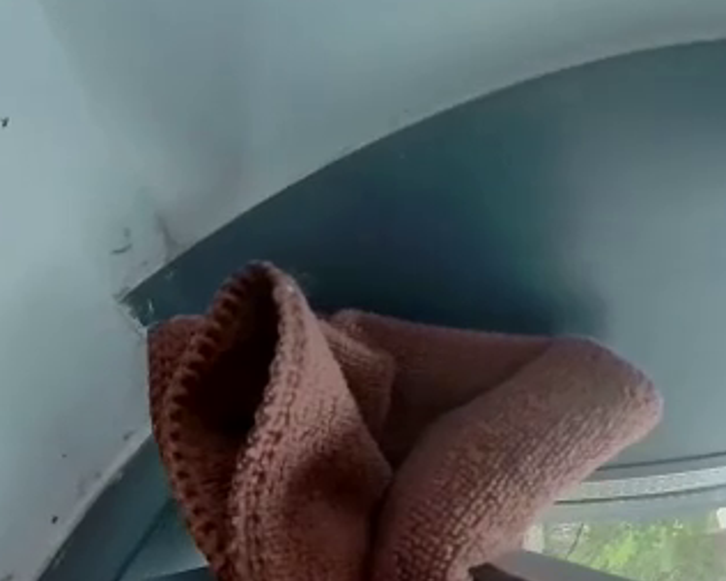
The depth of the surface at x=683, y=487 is 78 millimetres.
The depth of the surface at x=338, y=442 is 69 millimetres.
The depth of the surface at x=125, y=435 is 111 millimetres.
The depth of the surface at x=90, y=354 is 117 millimetres.
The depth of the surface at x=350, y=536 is 60 millimetres.
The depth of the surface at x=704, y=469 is 75 millimetres.
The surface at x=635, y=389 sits 72 millimetres from the camera.
